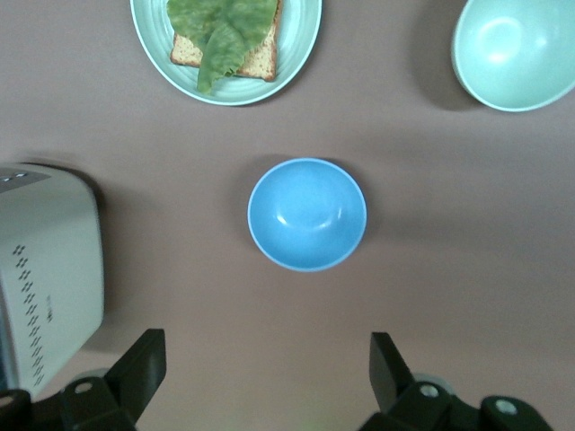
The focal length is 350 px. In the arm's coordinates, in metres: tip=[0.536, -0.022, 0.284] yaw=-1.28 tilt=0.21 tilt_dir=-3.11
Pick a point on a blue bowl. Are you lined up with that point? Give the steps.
Blue bowl: pixel (306, 206)
Spot straight below the gripper: (294, 203)
Gap right in the picture ≈ 0.016 m
Gap up in the picture ≈ -0.005 m
Picture right, in the arm's axes = (cos(yaw), sin(yaw)) = (cos(-1.28), sin(-1.28)) = (0.287, -0.958)
Picture up, in the arm's axes = (-sin(yaw), cos(yaw)) = (0.958, 0.287)
Move = gap right * picture right + gap up * picture up = 0.016 * (0.287, -0.958) + (-0.005) * (0.958, 0.287) = (0.000, -0.017) m
New position = tip + move = (0.536, -0.022) + (0.000, -0.017) = (0.536, -0.039) m
Length of the move = sqrt(0.000^2 + (-0.017)^2) = 0.017 m
Lined up (within 0.02 m)? 0.017 < 0.02, so yes
